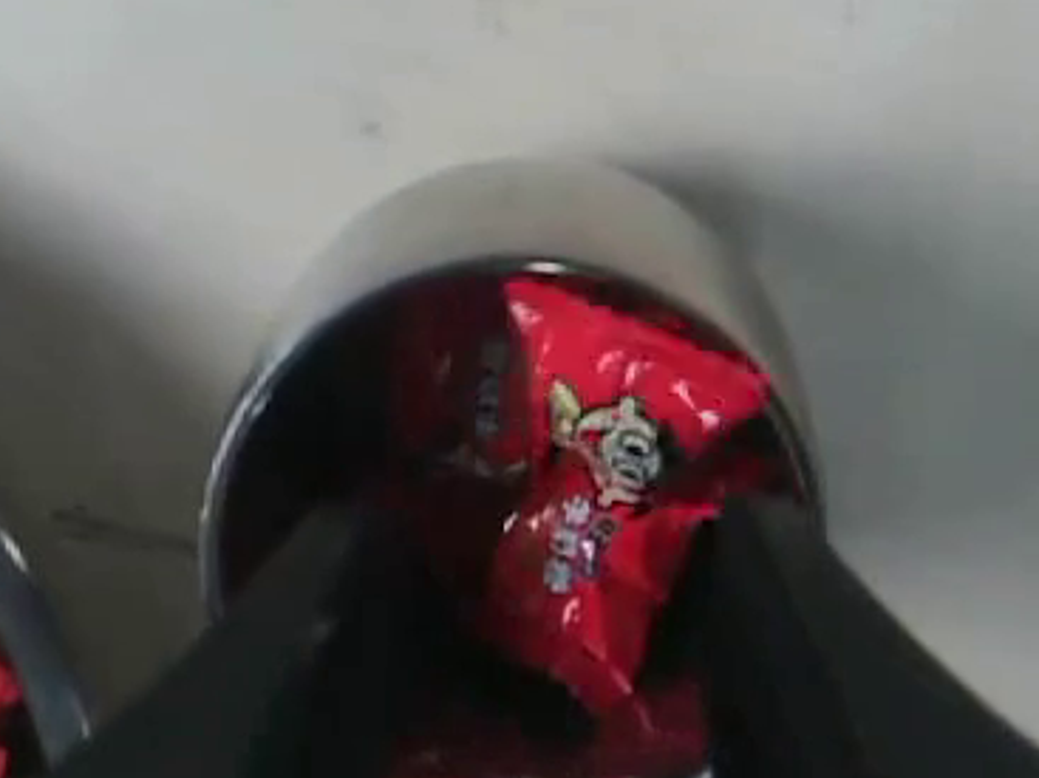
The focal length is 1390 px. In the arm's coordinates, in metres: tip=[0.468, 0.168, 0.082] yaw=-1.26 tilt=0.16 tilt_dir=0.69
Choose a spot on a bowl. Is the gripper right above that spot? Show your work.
Bowl: at (499, 770)
Where the gripper would land: (576, 395)
Offset right in the image ≈ -0.007 m
Offset up in the image ≈ -0.039 m
Image right, in the arm's axes = (cos(yaw), sin(yaw)) = (cos(-1.26), sin(-1.26)) = (0.306, -0.952)
Image up, in the arm's axes = (-sin(yaw), cos(yaw)) = (0.952, 0.306)
Move = offset right * image right + offset up * image up = -0.007 * (0.306, -0.952) + (-0.039) * (0.952, 0.306) = (-0.039, -0.005) m
New position = tip + move = (0.468, 0.168) + (-0.039, -0.005) = (0.429, 0.163) m
Distance to move = sqrt((-0.039)^2 + (-0.005)^2) = 0.039 m
Lined up (within 0.02 m)? 0.039 >= 0.02, so no
